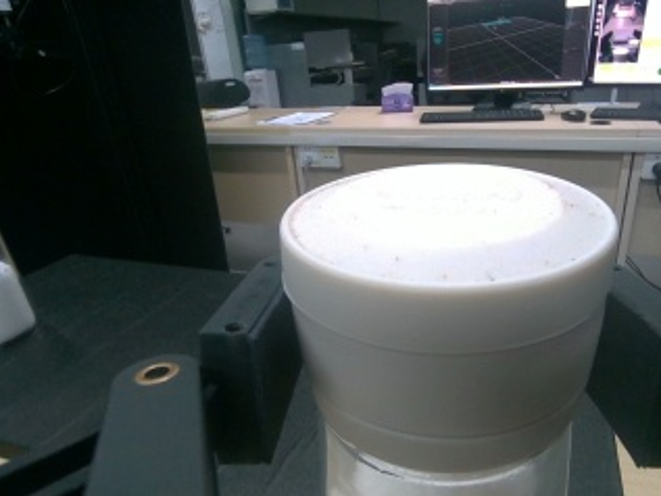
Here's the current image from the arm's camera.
I'd like to know the width of the white-lidded jar at 451,255. Answer in centimeters. Number only.
4.6

Tell me the distance from the viewpoint to the white-lidded jar at 451,255. Answer in centimeters. Number only.
6.3

